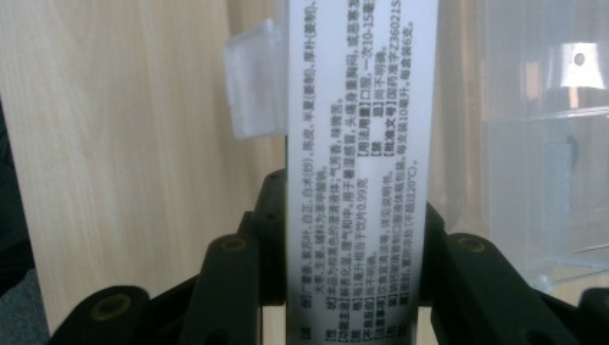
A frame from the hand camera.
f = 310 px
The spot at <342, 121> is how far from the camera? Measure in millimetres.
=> I'd estimate 66 millimetres.
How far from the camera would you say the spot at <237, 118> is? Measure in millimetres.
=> Estimated at 220 millimetres.
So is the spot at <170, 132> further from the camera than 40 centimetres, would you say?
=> No.
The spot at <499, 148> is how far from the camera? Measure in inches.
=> Maybe 12.9 inches.
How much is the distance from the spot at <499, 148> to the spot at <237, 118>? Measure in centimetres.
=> About 27.4 centimetres apart.
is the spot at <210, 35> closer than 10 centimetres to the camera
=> No.
